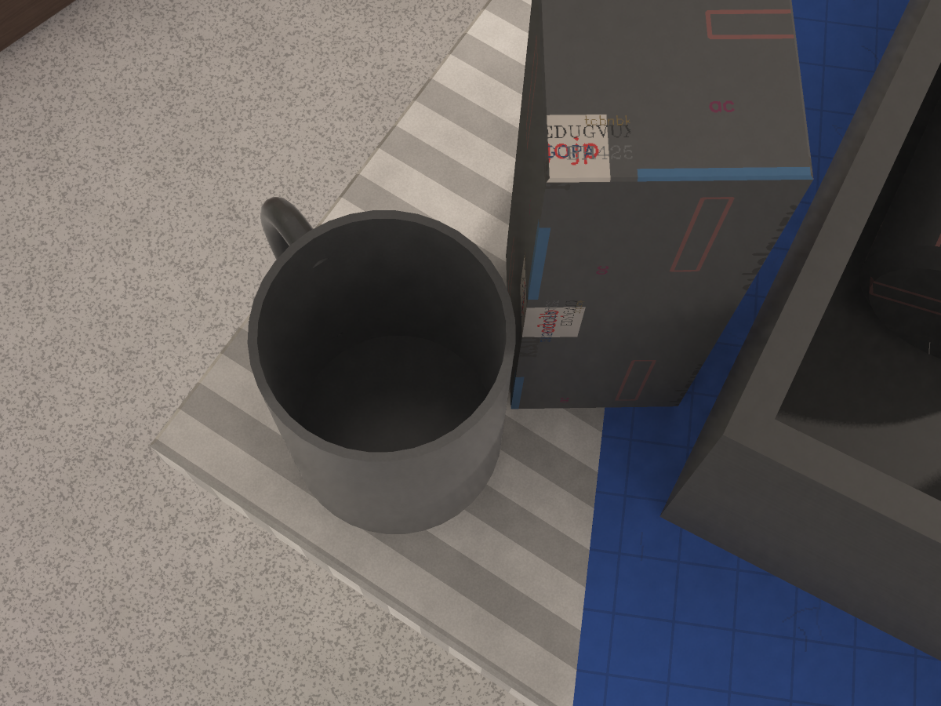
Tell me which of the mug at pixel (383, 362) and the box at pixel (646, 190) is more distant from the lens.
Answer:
the mug
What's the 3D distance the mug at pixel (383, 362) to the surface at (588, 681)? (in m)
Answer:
0.147 m
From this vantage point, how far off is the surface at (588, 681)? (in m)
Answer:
0.464 m
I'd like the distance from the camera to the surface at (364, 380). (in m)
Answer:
0.498 m
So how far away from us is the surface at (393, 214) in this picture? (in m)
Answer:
0.401 m
